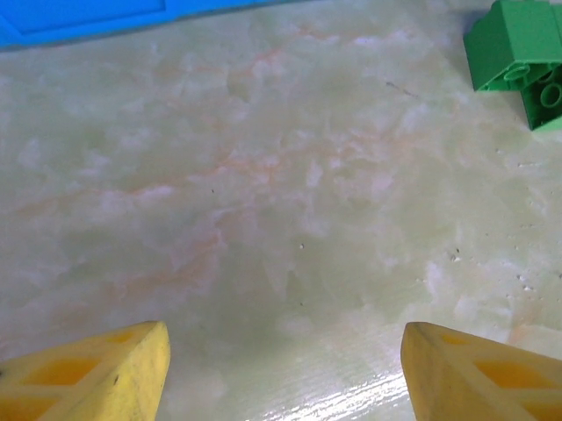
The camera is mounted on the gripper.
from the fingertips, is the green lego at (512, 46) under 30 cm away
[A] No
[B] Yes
[B]
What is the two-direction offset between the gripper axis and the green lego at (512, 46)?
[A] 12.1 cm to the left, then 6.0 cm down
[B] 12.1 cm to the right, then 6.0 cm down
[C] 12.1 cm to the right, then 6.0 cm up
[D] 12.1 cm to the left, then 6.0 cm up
[C]
